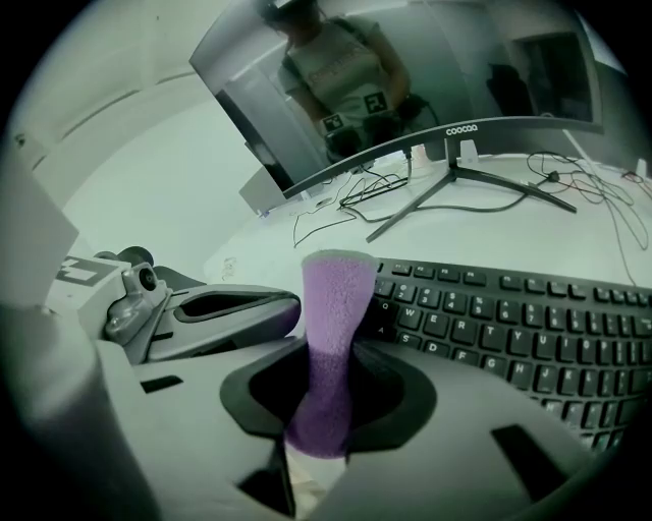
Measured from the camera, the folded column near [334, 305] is 9.2 cm away.
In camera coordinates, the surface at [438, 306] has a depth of 9.4 cm.
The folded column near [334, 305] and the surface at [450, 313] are 8.1 cm apart.
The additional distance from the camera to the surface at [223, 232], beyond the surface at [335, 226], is 117.4 cm.
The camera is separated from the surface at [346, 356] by 8.4 cm.
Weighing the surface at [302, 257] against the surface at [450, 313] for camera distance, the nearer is the surface at [450, 313].
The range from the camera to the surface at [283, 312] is 9.9 cm.
